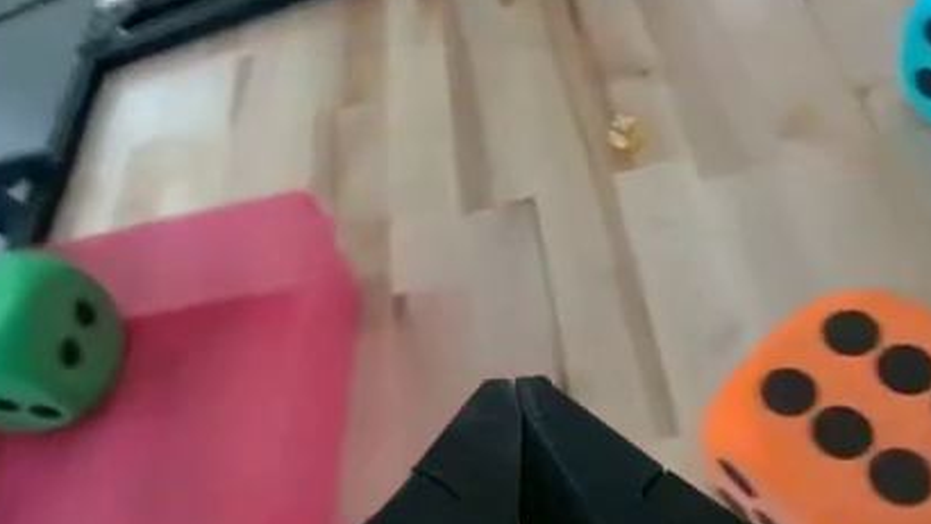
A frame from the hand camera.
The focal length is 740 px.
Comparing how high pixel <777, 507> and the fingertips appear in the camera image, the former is lower.
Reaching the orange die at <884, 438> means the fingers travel 4.6 inches to the right, 2.5 inches down and 3.5 inches forward.
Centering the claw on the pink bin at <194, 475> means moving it 5.7 inches to the left and 6.8 inches down.
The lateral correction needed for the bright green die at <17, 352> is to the left.
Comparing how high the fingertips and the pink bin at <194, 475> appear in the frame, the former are higher.
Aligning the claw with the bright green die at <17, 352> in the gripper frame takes 9.3 inches to the left and 4.4 inches down.
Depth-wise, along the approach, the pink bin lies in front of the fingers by 9.0 inches.
